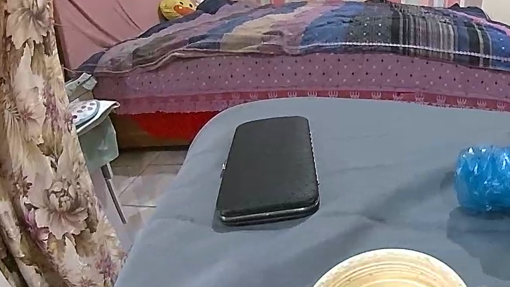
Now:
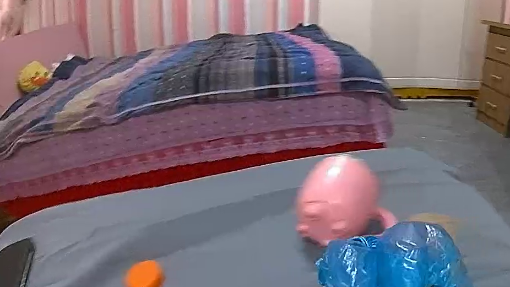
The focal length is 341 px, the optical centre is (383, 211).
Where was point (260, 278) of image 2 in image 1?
out of view
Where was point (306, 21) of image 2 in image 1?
[462, 3]
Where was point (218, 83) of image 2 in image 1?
[419, 38]
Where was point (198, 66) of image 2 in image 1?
[392, 18]
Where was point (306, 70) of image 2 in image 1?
[505, 46]
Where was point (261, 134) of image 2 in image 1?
[454, 97]
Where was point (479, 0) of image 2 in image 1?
out of view
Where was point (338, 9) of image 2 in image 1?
out of view
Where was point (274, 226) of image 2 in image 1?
out of view
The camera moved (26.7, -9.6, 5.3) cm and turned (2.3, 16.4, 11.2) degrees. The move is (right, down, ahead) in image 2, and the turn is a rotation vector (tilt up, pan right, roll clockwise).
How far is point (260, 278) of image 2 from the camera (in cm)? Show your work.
In image 1: out of view, so can't triangulate
Depth by eye ~ 29.7 cm
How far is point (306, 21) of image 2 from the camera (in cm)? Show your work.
In image 1: (462, 3)
Lens distortion: too large to triangulate
Depth by eye ~ 265.4 cm
